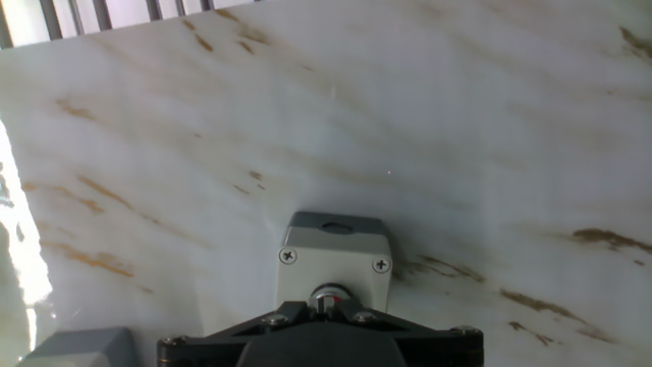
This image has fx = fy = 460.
Depth to the surface at [450, 171], please. A rough figure will do.

36 centimeters

Checking: how far is the surface at [297, 43] from my camera right now? A rough figure will do.

35 centimeters

How far off is the surface at [325, 110] from the surface at [297, 43]? A rough figure will do.

5 centimeters

